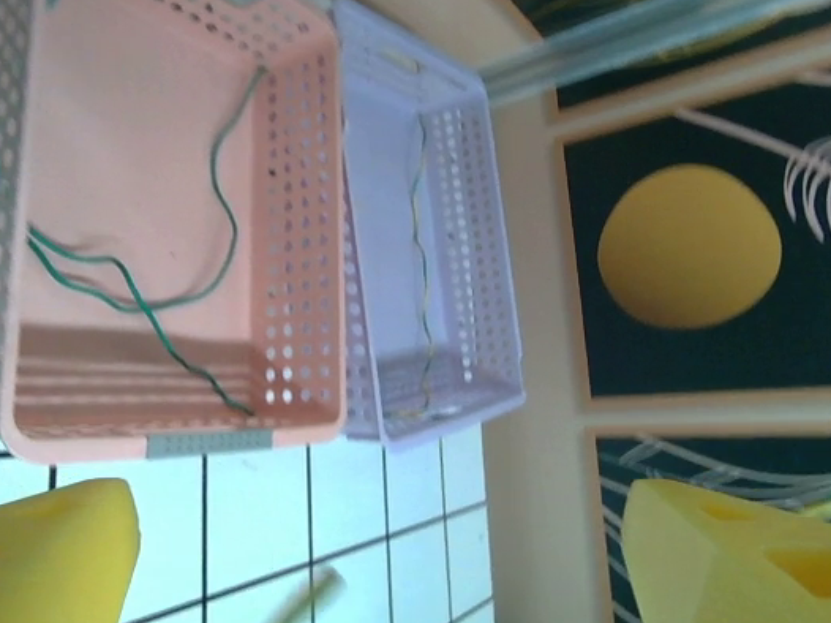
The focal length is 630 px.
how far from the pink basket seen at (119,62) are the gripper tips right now 38.0 centimeters
